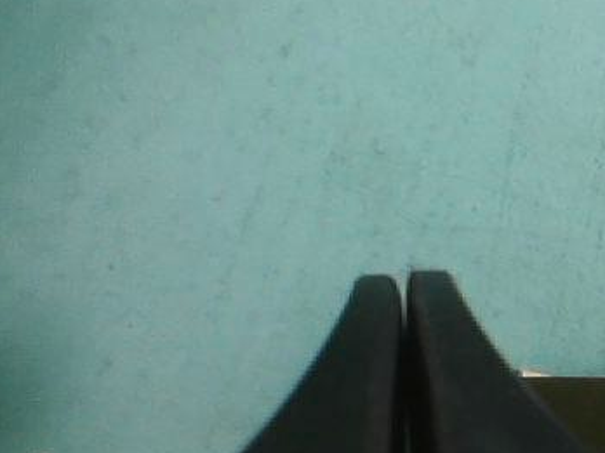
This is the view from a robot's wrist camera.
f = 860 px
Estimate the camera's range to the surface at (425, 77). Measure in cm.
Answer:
Looks like 28.7 cm.
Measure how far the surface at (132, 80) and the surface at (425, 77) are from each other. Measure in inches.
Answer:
Somewhere around 3.9 in.
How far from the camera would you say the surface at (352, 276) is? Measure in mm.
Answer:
Maybe 264 mm.
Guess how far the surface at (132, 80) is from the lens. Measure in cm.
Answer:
24.0 cm.
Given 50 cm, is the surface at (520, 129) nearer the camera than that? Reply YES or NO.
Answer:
YES
